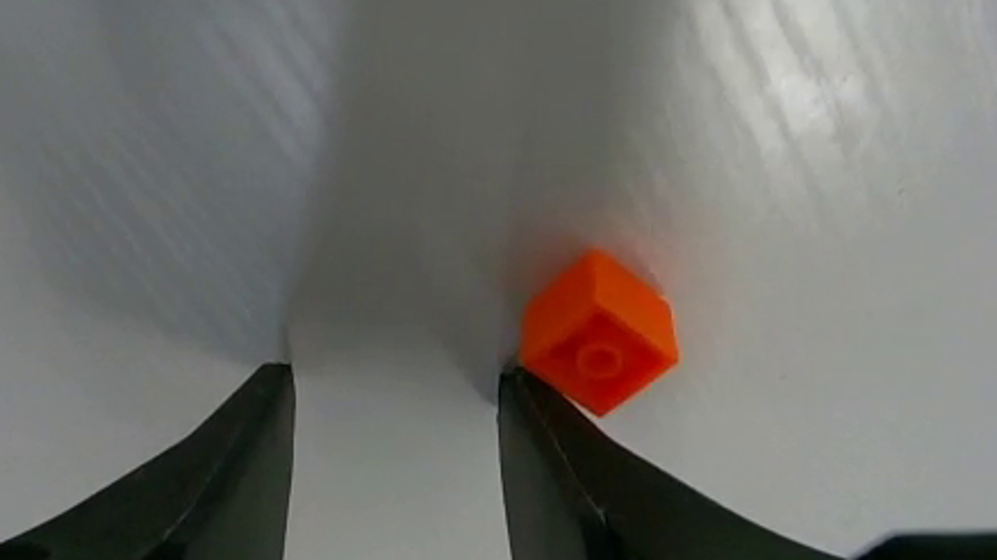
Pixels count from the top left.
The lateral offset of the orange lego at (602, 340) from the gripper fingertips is 2.9 centimeters to the right.
